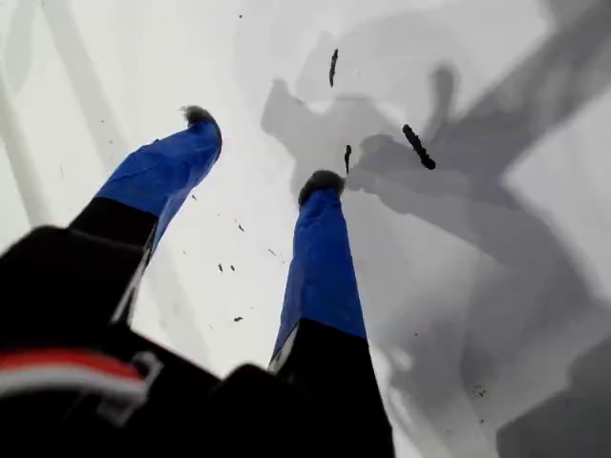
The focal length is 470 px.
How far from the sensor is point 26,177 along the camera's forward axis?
373 mm

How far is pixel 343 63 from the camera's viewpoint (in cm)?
16.3

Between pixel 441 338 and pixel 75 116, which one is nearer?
pixel 441 338

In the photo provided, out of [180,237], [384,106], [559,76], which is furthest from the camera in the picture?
[180,237]

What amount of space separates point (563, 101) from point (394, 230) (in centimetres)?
6.6

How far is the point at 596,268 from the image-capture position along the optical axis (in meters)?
0.13

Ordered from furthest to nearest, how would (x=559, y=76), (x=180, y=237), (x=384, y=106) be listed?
(x=180, y=237), (x=384, y=106), (x=559, y=76)

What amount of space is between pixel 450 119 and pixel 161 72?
146 millimetres

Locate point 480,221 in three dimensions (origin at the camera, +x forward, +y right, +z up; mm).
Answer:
(148, 56, 2)

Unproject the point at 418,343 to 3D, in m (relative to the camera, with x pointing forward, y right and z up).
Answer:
(0.176, 0.044, -0.043)

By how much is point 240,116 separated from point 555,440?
6.57 inches

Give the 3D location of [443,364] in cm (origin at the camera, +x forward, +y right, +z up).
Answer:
(17.2, 5.1, -5.0)

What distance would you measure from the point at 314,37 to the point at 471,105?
62mm

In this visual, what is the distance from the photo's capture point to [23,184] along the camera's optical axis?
0.38m

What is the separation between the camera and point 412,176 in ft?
0.52

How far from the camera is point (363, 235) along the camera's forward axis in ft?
0.59

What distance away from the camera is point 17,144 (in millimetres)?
366

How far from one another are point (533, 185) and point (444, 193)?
0.03m

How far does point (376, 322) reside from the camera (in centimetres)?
18.7

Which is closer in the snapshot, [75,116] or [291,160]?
[291,160]

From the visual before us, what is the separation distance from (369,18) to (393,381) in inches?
5.33

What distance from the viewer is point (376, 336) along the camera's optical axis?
0.619 feet

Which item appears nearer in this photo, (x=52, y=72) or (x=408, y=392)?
(x=408, y=392)
